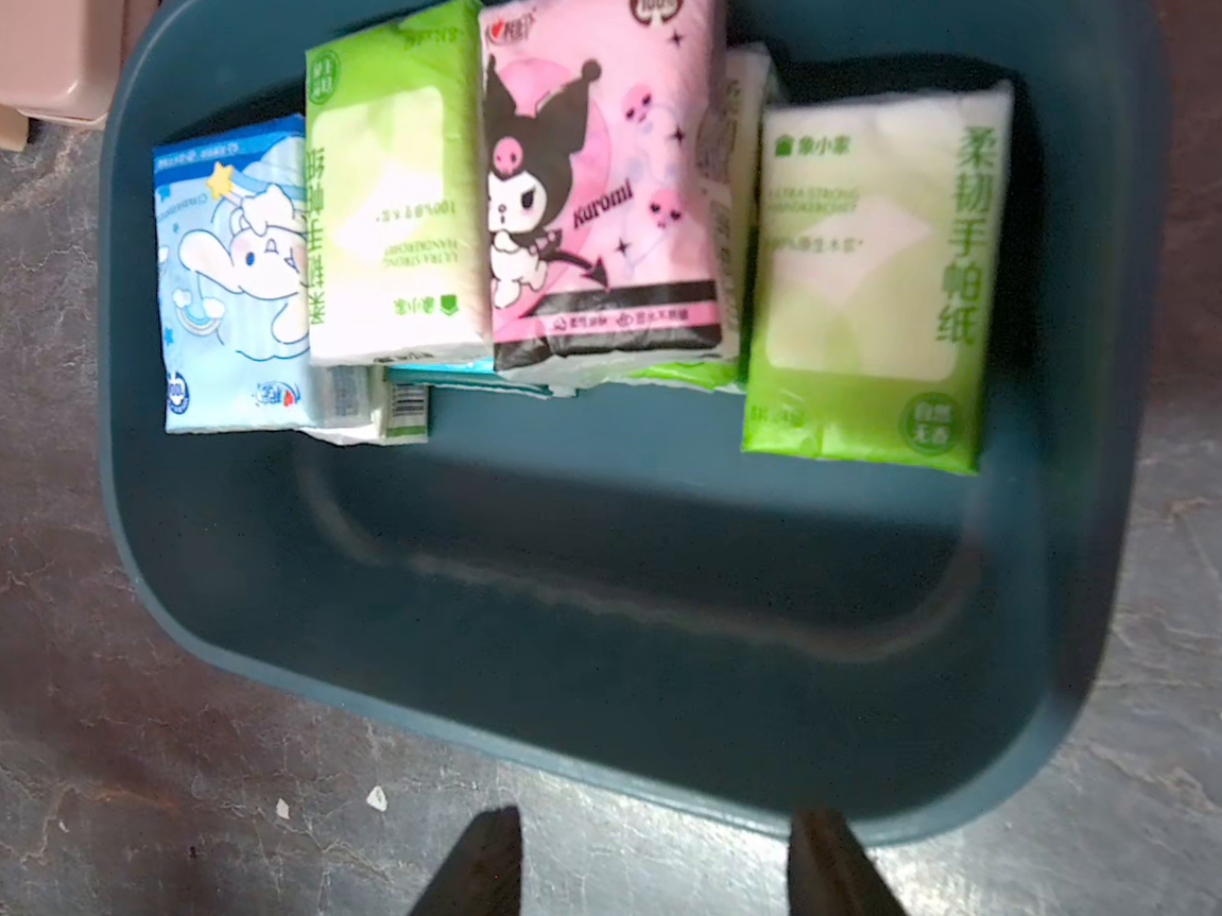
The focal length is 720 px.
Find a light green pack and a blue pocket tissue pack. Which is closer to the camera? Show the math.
Light green pack: pixel (880, 170), depth ~ 15.0 cm
Blue pocket tissue pack: pixel (228, 183), depth ~ 18.4 cm
Depths: 15.0 < 18.4
Closer: light green pack
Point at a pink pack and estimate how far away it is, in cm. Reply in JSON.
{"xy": [597, 54], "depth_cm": 14.4}
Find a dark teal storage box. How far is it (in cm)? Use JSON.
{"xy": [732, 634], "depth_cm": 19.6}
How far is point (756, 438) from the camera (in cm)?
16.6
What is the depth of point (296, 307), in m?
0.18
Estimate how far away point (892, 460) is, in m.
0.15
